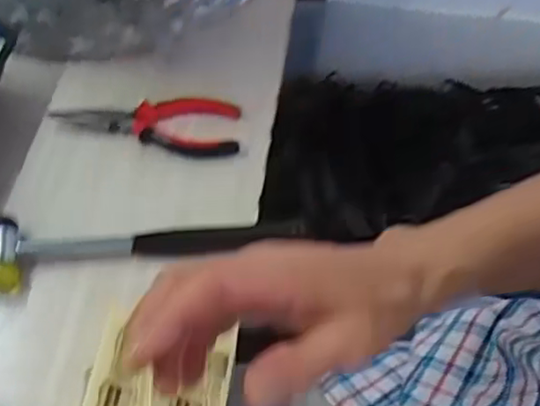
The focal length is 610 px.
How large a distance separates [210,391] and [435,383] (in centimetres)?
18.5

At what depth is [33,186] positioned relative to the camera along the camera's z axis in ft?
1.63

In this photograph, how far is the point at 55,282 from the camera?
436 millimetres

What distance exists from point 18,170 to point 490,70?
56.0cm

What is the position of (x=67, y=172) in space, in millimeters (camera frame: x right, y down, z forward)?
(-170, -26, 501)

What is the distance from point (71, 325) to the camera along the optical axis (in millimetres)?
427

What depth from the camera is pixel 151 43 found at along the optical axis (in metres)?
0.56

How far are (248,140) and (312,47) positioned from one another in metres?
0.29

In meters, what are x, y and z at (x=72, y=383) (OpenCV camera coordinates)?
(-0.140, 0.128, 0.406)

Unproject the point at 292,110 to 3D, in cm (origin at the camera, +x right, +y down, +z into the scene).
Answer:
(1.9, -10.6, 77.9)

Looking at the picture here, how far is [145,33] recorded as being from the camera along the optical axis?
54.4 cm

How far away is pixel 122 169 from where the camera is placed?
51.1 centimetres

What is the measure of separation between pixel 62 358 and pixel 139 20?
280 mm

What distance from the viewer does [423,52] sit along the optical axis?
2.633 feet

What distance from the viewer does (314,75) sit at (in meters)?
0.81

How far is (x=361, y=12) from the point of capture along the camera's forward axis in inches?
30.13

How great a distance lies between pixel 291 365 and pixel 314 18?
566mm
